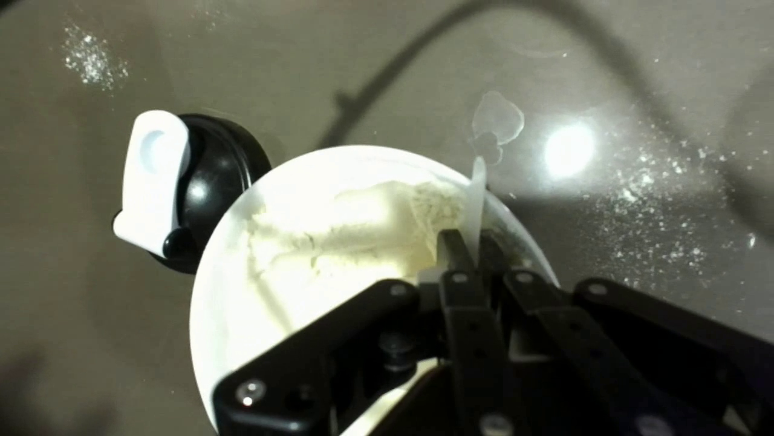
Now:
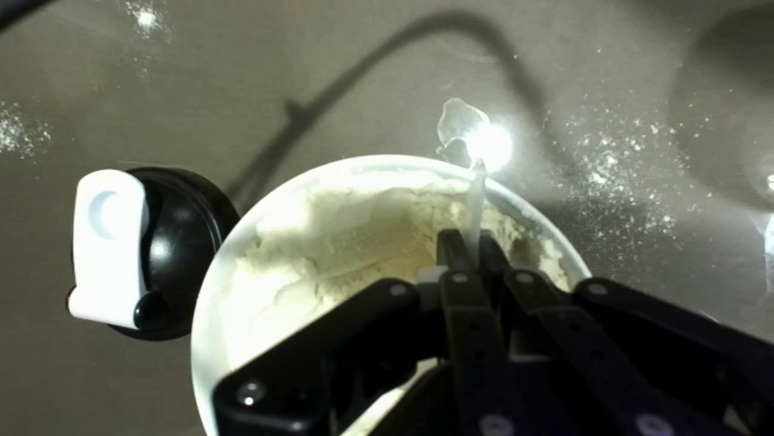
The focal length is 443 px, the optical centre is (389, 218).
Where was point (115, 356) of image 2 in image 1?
[151, 279]
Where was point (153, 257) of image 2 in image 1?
[189, 196]
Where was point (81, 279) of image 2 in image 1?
[127, 205]
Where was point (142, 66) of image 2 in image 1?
[211, 20]
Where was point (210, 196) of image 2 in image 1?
[249, 150]
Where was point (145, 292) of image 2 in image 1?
[176, 226]
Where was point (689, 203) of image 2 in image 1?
[725, 239]
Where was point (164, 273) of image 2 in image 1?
[196, 213]
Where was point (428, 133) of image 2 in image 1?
[463, 122]
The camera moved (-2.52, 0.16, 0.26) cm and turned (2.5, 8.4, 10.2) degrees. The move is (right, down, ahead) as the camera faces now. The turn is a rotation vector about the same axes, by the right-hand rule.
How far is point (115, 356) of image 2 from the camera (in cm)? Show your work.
In image 1: (151, 279)
Lens distortion: small
With the camera's turn undone = (151, 279) rotated by (-2.5, -8.4, -10.2) degrees = (76, 357)
Disparity in x = 76 − 115 = -39 px
Pixels from centre = 76 − 389 = -313 px
Depth = (focal length × move right − pixels from centre × move ahead) / disparity = (443 × (-2.52) − (-313) × 0.26) / (-39) = (-1116.36 − (-81.38)) / (-39) = -1034.98 / (-39) = 26.5 cm
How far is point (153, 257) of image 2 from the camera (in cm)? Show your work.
In image 1: (189, 196)
Lens distortion: small
With the camera's turn undone = (189, 196) rotated by (-2.5, -8.4, -10.2) degrees = (106, 259)
Disparity in x = 106 − 153 = -47 px
Pixels from centre = 106 − 389 = -283 px
Depth = (focal length × move right − pixels from centre × move ahead) / disparity = (443 × (-2.52) − (-283) × 0.26) / (-47) = (-1116.36 − (-73.58)) / (-47) = -1042.78 / (-47) = 22.2 cm
